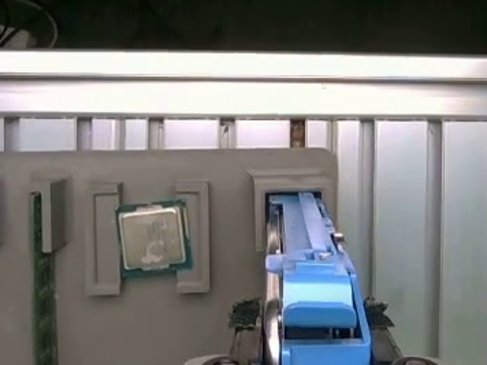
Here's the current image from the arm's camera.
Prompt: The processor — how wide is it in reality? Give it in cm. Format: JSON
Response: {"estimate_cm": 3.6}

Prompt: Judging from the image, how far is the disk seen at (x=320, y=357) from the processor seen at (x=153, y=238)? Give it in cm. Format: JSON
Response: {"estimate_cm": 17.7}

